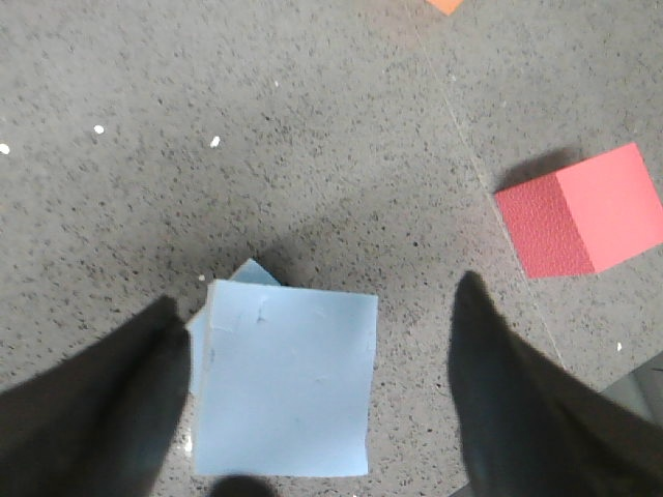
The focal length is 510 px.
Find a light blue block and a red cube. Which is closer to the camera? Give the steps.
Light blue block: pixel (284, 396), depth: about 17.1 cm
Red cube: pixel (587, 216), depth: about 28.3 cm
Depths: 17.1 < 28.3
Closer to the camera: light blue block
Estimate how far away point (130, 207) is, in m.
0.277
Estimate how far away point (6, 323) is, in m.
0.254
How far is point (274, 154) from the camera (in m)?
0.304
